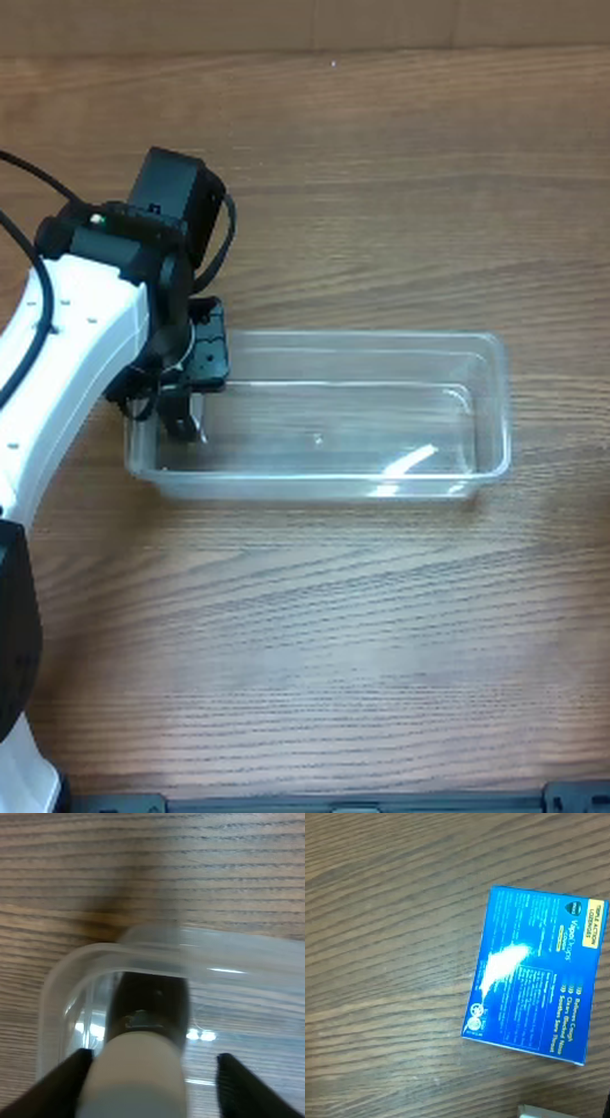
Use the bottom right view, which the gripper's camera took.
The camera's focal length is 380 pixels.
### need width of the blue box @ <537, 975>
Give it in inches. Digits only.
3.1

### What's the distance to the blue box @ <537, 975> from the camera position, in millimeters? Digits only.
259

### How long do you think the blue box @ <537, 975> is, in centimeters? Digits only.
11.2

